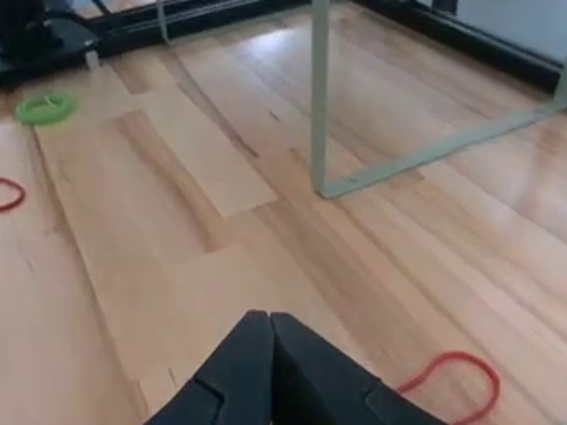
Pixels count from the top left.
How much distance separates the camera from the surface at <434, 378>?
263 millimetres

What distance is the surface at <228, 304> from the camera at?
300 millimetres

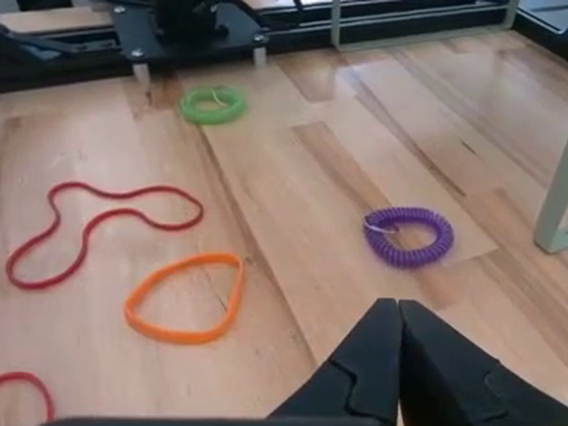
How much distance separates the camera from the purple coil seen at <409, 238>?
302 millimetres

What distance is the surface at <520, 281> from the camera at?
273 millimetres

